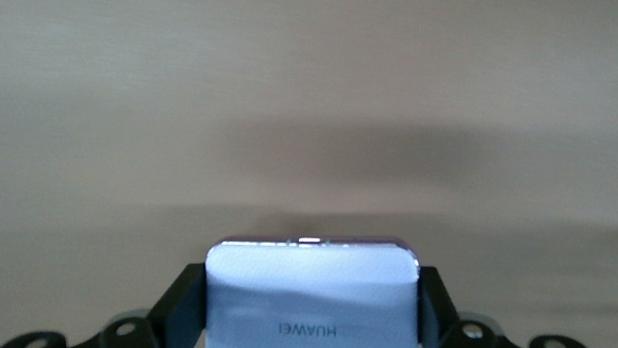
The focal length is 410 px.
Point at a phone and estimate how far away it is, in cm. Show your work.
Location: (305, 311)
Edge pixels: (207, 311), (417, 311)
Apparent size = 417 - 207 = 210 px
Physical size ≈ 7.2 cm
Depth = focal length * physical size / apparent size = 410 * 7.2 / 210 = 14.1 cm
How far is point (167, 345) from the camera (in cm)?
11.7
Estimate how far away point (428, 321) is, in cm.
12.7
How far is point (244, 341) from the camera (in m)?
0.14
